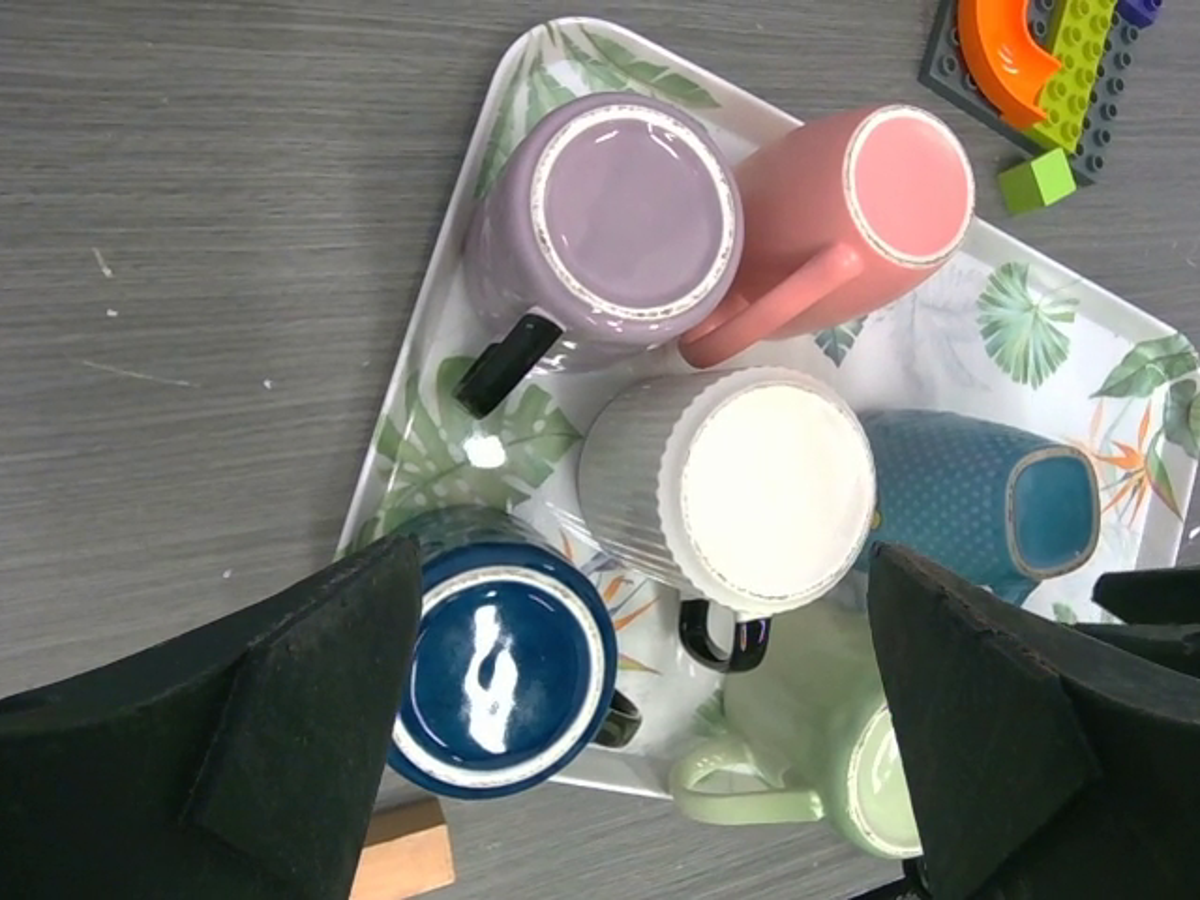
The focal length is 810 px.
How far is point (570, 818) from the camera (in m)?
0.357
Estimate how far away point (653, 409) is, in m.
0.289
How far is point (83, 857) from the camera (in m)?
0.063
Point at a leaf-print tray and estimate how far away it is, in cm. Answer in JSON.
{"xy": [1011, 345], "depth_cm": 43.7}
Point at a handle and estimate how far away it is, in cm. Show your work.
Position in the image: (719, 338)
Endpoints: (685, 357), (859, 256)
Size in the image = √((859 − 685)² + (357 − 256)²) = 201 px
Actual size ≈ 7.8 cm
Depth = focal length × actual size / size in the image = 810 × 7.8 / 201 = 31.4 cm
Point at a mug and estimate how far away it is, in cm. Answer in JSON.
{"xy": [857, 192], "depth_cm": 27.4}
